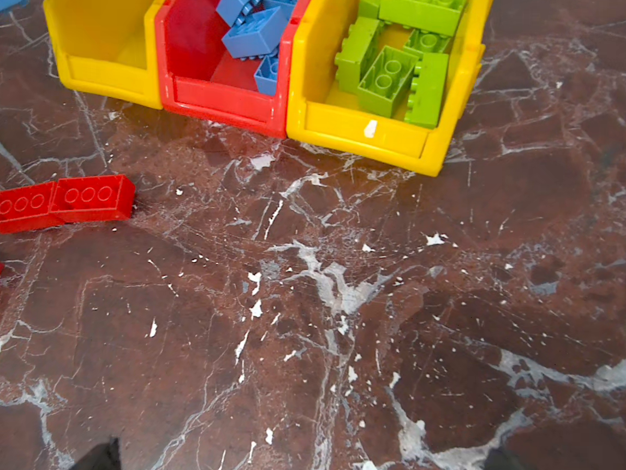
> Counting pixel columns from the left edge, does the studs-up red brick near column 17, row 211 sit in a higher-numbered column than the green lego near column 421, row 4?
No.
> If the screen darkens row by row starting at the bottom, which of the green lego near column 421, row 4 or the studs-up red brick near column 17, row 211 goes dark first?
The studs-up red brick.
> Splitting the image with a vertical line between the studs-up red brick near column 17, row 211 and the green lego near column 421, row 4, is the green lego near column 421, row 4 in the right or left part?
Right.
